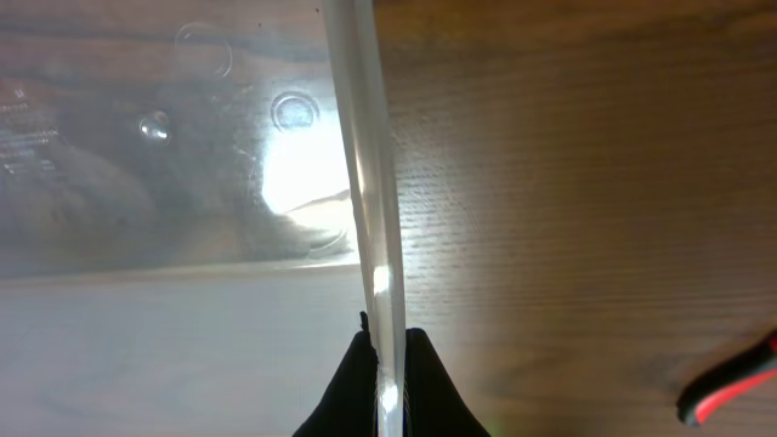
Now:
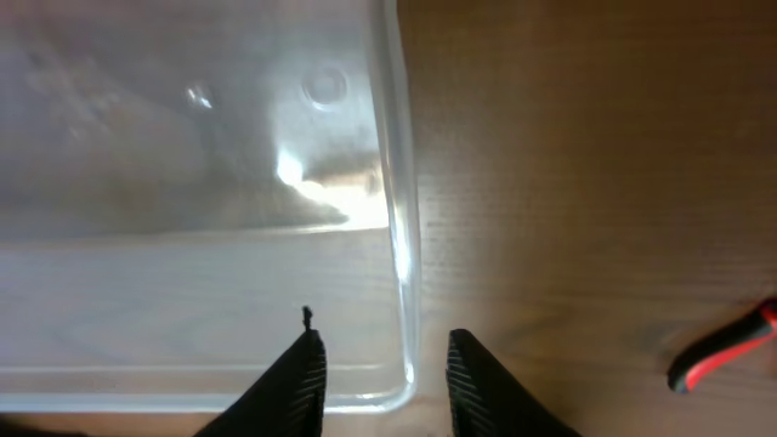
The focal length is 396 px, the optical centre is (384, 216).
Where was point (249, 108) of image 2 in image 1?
[212, 138]
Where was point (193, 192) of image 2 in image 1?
[156, 226]
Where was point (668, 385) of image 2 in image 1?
[678, 418]
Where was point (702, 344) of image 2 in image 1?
[710, 377]
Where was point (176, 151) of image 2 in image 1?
[135, 183]
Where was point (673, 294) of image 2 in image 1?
[678, 326]
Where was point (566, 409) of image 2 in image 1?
out of view
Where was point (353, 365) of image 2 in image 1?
hidden
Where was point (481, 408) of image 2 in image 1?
on the gripper
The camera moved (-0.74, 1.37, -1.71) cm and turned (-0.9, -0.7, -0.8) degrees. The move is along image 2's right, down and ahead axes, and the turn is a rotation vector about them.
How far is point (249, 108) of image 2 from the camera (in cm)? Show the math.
In image 1: (212, 138)
Lens distortion: small
With the camera's turn undone = (212, 138) rotated by (0.9, 0.7, 0.8) degrees = (218, 130)
Disparity in x = 218 − 249 = -31 px
Pixels from centre = 218 − 384 = -166 px
Depth = (focal length × move right − pixels from centre × move ahead) / disparity = (396 × (-0.74) − (-166) × (-1.71)) / (-31) = (-293.04 − 283.86) / (-31) = -576.9 / (-31) = 18.6 cm
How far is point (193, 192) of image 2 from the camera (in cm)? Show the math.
In image 1: (156, 226)
Lens distortion: small
With the camera's turn undone = (156, 226) rotated by (0.9, 0.7, 0.8) degrees = (162, 217)
Disparity in x = 162 − 193 = -31 px
Pixels from centre = 162 − 384 = -222 px
Depth = (focal length × move right − pixels from centre × move ahead) / disparity = (396 × (-0.74) − (-222) × (-1.71)) / (-31) = (-293.04 − 379.62) / (-31) = -672.66 / (-31) = 21.7 cm
